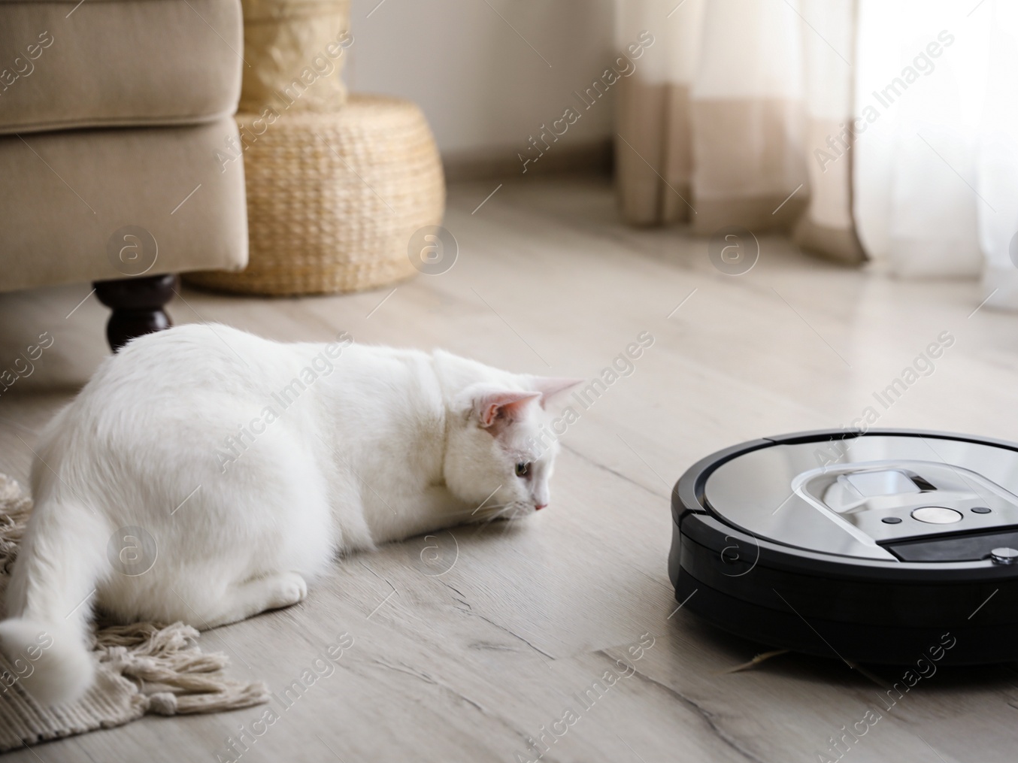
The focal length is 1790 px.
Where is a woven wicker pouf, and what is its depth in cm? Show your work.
Position in the image: (336, 198)
Edge pixels: (210, 288), (427, 126)
Apparent span = sqrt((427 - 210)**2 + (288 - 126)**2) = 271 px
Physical span ~ 35.3 cm
Depth = focal length * physical span / apparent span = 1790 * 35.3 / 271 = 233.2 cm
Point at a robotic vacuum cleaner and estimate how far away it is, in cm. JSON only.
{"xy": [904, 545], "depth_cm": 136.2}
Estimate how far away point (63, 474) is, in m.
1.343
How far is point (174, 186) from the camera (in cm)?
187.4
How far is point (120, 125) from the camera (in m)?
1.831
